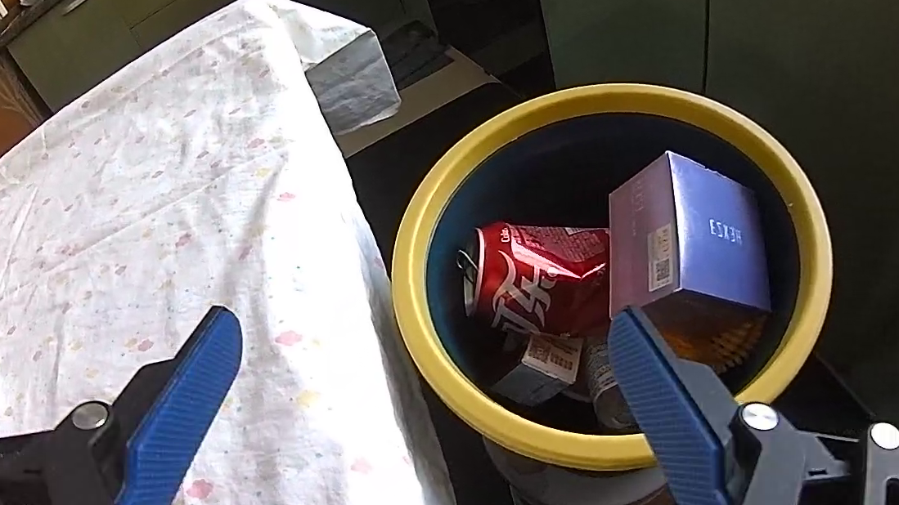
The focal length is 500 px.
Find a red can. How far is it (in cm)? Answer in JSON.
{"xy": [537, 283], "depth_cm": 27.0}
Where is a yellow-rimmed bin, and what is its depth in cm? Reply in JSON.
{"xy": [610, 274], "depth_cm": 26.2}
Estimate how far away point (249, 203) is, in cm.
26.7
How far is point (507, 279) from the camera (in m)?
0.271
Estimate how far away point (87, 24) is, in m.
1.295
